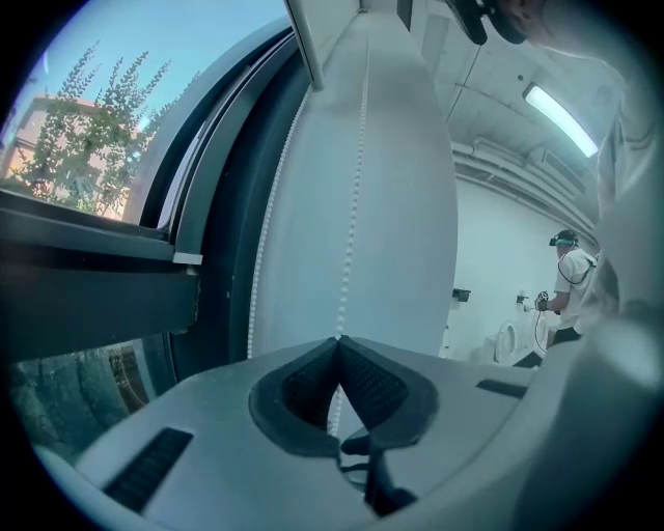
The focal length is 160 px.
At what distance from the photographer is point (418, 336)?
0.14 metres

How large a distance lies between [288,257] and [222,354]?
138 mm

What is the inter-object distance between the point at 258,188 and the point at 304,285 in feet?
0.40

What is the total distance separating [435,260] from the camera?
0.14m

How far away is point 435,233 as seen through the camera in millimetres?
146

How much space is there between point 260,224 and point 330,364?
15.7 cm

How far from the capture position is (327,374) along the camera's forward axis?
87 millimetres

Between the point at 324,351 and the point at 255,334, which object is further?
the point at 255,334

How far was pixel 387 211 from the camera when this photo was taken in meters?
0.15

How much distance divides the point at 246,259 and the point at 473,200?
2.34 metres

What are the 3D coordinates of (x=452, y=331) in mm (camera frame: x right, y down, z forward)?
(1307, 743, 1402)

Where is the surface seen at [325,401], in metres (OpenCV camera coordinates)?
(-0.006, 0.089, 0.082)

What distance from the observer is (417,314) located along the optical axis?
14.4 cm

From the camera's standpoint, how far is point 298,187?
17.0 cm

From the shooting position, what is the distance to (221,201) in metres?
0.15

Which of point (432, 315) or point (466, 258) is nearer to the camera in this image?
point (432, 315)

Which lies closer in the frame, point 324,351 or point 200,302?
point 324,351

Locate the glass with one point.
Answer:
[74,136]
